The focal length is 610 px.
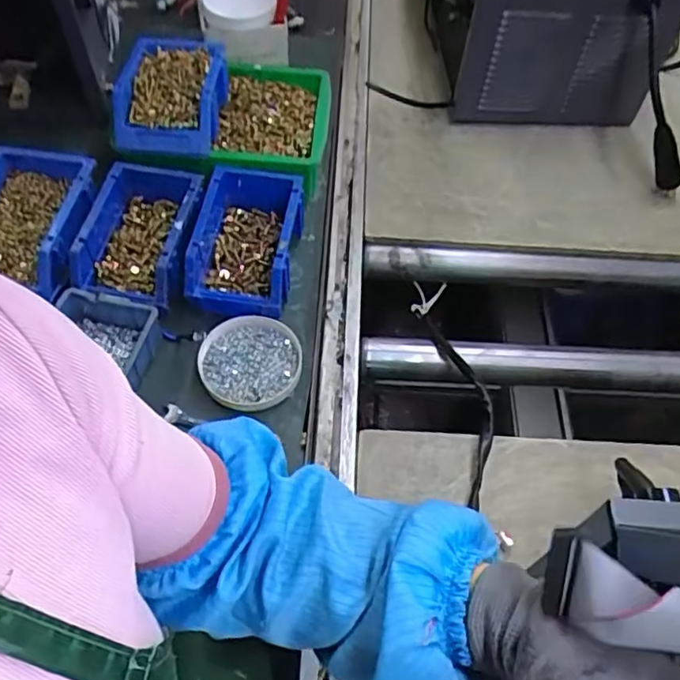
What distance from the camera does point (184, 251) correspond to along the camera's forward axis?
0.618 metres

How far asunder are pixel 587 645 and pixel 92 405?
8.97 inches

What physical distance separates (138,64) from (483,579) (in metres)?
0.668

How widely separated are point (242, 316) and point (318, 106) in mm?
315

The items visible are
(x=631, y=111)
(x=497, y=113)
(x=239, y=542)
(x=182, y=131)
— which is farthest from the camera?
(x=631, y=111)

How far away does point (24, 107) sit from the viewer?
81.4cm

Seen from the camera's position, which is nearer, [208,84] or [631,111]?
[208,84]

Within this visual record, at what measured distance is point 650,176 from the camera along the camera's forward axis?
2.790 feet

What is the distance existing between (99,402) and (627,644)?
0.233 m

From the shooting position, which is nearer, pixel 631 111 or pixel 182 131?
pixel 182 131

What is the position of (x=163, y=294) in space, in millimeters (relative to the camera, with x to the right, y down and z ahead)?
(-177, -45, 617)

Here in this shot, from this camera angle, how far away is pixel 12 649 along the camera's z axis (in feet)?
0.651

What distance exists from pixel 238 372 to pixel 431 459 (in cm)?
21.5

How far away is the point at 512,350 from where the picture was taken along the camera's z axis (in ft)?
2.343

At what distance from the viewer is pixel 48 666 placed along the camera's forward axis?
0.209 metres

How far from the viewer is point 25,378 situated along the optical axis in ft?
0.721

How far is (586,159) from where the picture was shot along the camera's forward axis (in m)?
0.851

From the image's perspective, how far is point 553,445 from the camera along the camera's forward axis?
633mm

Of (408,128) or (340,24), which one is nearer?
(408,128)

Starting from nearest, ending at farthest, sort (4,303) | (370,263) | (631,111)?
(4,303) → (370,263) → (631,111)

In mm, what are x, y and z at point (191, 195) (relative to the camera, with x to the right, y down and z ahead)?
(-160, -156, 665)

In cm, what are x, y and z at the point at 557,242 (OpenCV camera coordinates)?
(29.1, -13.0, 81.9)

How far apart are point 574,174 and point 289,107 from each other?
40.5 cm
